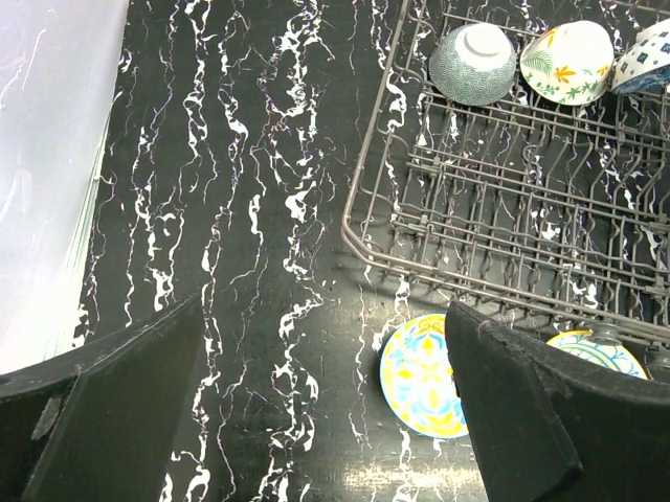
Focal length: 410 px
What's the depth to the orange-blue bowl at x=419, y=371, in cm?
I'd say 45.0 cm.
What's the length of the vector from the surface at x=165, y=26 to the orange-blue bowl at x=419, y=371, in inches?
It comes to 23.3 in.
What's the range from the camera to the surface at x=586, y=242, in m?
Approximately 0.500 m.
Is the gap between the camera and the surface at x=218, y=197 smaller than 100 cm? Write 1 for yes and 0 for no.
1
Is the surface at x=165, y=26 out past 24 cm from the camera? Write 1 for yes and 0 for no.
1
